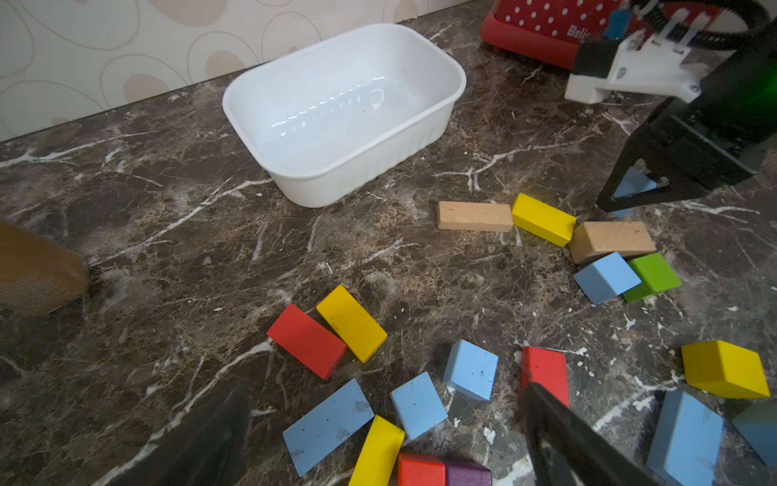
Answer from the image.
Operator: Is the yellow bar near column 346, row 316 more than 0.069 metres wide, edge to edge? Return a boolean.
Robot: False
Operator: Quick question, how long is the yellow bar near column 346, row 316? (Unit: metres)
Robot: Approximately 0.060 metres
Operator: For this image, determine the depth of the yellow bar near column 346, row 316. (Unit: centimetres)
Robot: Approximately 22.9 centimetres
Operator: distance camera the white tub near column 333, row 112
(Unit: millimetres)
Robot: Approximately 353 millimetres
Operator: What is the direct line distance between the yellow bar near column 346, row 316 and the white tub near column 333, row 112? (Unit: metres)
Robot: Approximately 0.251 metres
